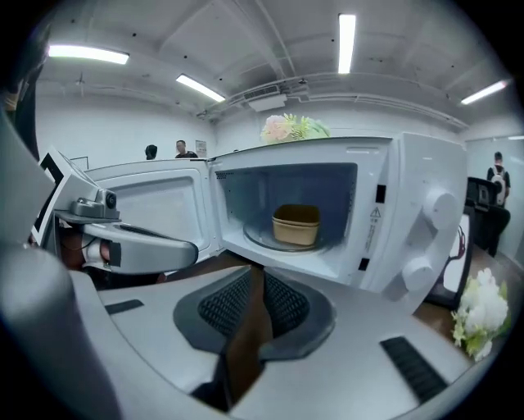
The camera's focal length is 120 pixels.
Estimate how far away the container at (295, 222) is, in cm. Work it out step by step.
Physical size ≈ 10.0 cm
Edges: (273, 224), (318, 224)
Size in the image = 318 − 273 = 45 px
Depth = focal length × physical size ÷ size in the image = 120 × 10.0 ÷ 45 = 26.7 cm
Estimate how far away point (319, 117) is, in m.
2.52
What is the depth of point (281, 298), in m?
0.08
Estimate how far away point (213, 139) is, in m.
3.90
